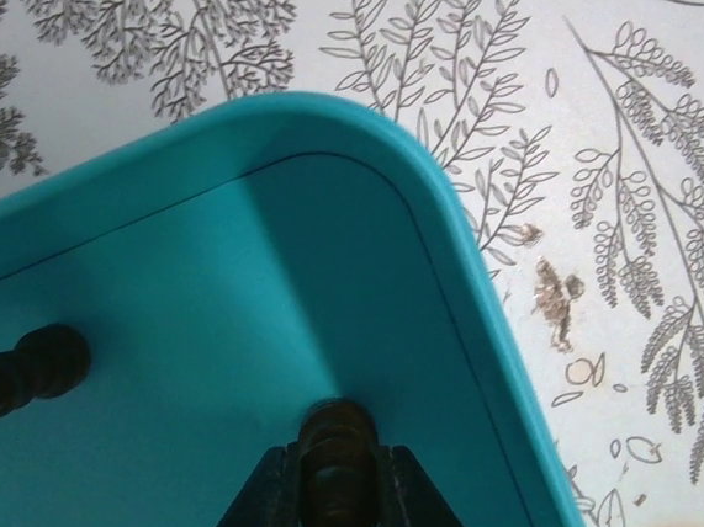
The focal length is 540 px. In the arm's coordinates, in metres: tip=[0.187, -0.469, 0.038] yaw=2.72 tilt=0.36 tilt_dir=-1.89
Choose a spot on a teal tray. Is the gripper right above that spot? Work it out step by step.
Teal tray: at (250, 253)
Where the gripper would land: (337, 475)
Offset right in the image ≈ -0.020 m
Offset up in the image ≈ 0.039 m
Image right, in the arm's axes = (cos(yaw), sin(yaw)) = (cos(2.72), sin(2.72)) = (-0.912, 0.409)
Image up, in the arm's axes = (-sin(yaw), cos(yaw)) = (-0.409, -0.912)
Move = offset right × image right + offset up × image up = -0.020 × (-0.912, 0.409) + 0.039 × (-0.409, -0.912) = (0.002, -0.044) m
Goal = tip + move = (0.187, -0.469) + (0.002, -0.044) = (0.189, -0.513) m
Length of the move = √(0.002² + (-0.044)²) = 0.044 m
Lined up (within 0.02 m)? 0.044 ≥ 0.02, so no
